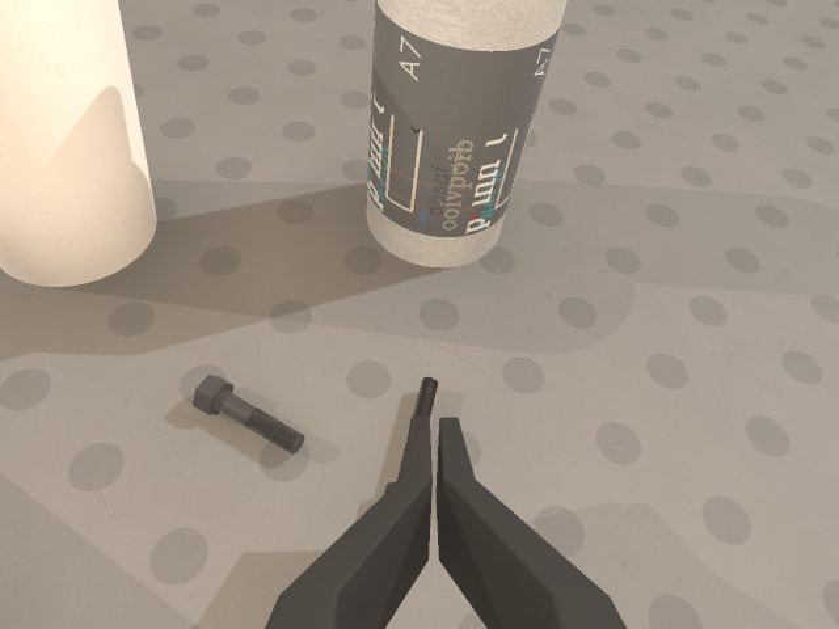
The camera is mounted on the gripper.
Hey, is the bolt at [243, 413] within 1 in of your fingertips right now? no
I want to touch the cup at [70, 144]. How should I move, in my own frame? 3.5 in left, 2.3 in up, 2.0 in forward
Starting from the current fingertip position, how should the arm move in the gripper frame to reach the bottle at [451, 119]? 0.3 in right, 2.4 in up, 2.5 in forward
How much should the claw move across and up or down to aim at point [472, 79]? 0.4 in right, 2.9 in up
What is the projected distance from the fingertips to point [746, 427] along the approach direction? 1.5 in
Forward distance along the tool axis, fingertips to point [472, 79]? 2.3 in
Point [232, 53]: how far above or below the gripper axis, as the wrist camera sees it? 2.6 in up
